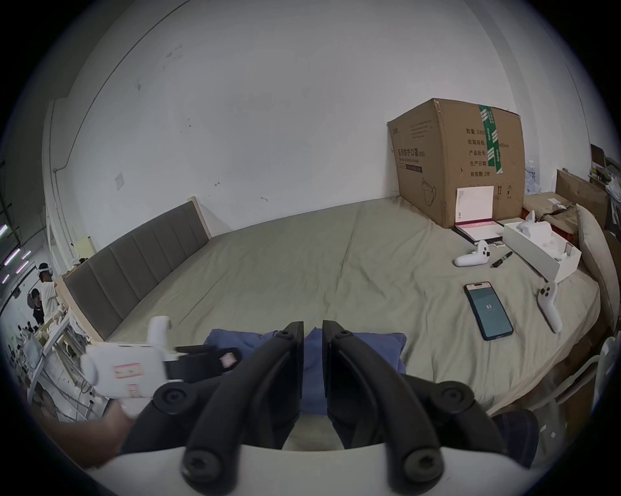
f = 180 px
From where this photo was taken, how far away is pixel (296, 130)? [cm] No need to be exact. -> 102cm
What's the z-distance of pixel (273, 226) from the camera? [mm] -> 1137mm
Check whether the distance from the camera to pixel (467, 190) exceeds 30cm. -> yes
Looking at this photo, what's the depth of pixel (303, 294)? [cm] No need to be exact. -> 49cm
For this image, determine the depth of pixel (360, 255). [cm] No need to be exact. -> 59cm
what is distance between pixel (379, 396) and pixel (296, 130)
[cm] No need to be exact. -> 127cm
